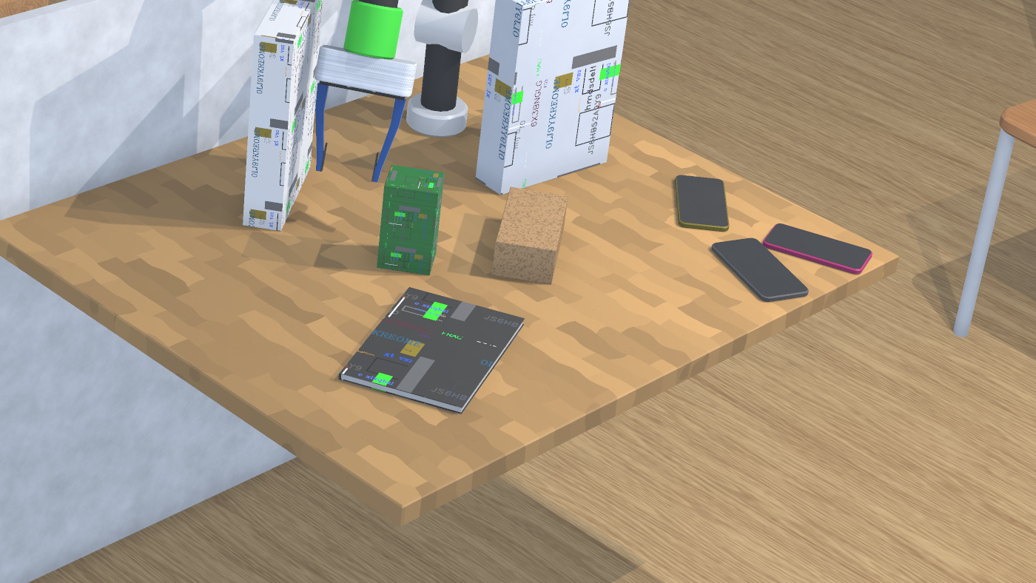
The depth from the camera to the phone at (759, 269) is 10.7 feet.
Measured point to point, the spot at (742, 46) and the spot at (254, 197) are 8.3 feet apart.
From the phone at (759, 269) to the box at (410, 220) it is 1.6 feet.
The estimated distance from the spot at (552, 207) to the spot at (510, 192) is 0.2 feet.
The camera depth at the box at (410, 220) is 10.2 feet.
